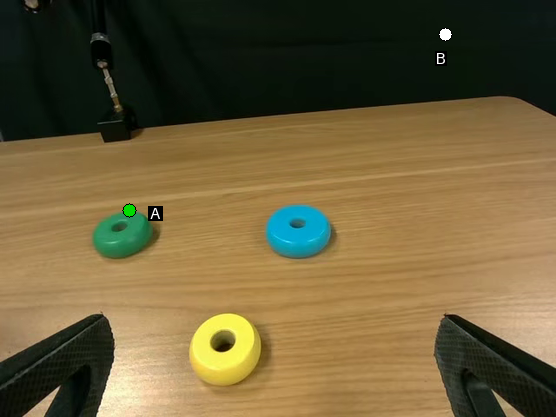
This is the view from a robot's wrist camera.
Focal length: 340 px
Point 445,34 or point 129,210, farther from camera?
Comparing point 129,210 and point 445,34, the more distant object is point 445,34.
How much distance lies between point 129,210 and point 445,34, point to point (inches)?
The real-world distance between point 129,210 and point 445,34 is approximately 25.0 in.
